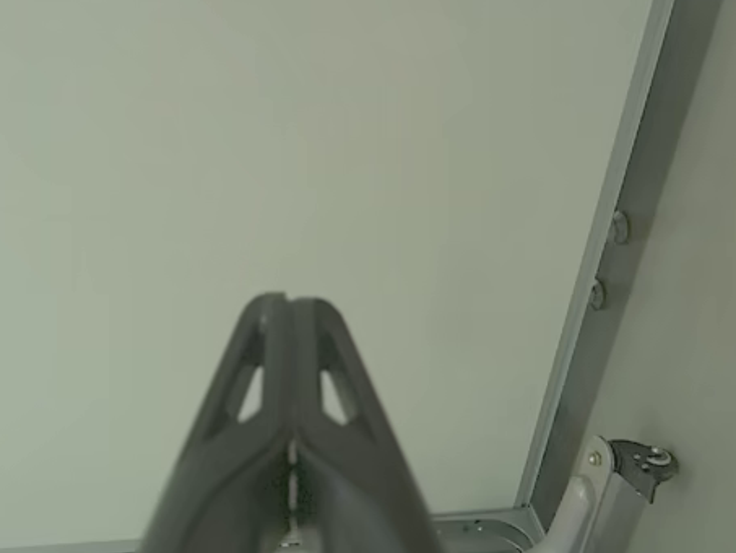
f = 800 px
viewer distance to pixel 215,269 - 777 millimeters
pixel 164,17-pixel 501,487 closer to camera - Pixel 164,17
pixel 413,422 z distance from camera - 942 millimeters
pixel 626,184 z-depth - 918 millimeters
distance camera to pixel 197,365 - 830 millimeters
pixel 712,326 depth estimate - 790 millimeters
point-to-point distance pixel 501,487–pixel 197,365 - 436 millimeters
